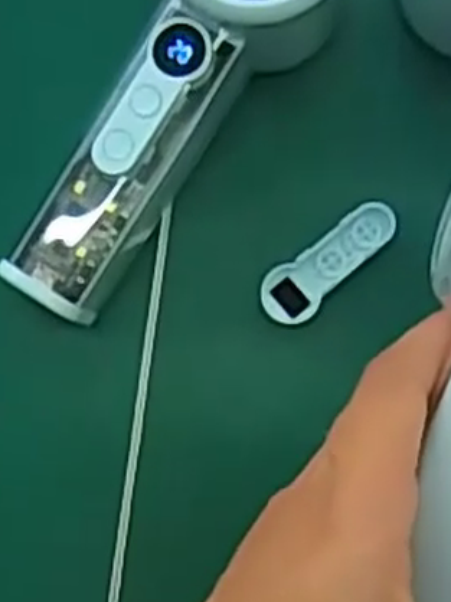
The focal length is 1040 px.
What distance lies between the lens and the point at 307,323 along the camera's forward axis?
1.132 ft

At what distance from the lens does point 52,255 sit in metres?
0.32

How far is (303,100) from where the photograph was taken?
1.170ft

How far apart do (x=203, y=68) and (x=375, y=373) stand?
0.11m

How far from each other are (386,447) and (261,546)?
0.140 feet

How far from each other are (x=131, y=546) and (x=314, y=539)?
0.12m

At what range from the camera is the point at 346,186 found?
35.0 centimetres

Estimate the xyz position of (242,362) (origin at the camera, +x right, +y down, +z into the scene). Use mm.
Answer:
(6, 21, 346)

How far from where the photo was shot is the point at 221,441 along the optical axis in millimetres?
345

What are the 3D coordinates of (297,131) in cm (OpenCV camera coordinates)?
(2.4, -5.5, 35.4)

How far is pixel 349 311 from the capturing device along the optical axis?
1.129 ft

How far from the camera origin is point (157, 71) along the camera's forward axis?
0.31 m

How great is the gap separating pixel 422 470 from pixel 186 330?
0.391 feet

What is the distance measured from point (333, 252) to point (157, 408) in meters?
0.08

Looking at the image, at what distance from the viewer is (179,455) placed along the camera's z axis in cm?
34.4

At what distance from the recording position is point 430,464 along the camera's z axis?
0.25 m

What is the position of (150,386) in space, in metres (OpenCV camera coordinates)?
(-0.025, 0.029, 0.346)

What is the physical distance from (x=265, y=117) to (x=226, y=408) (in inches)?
3.82
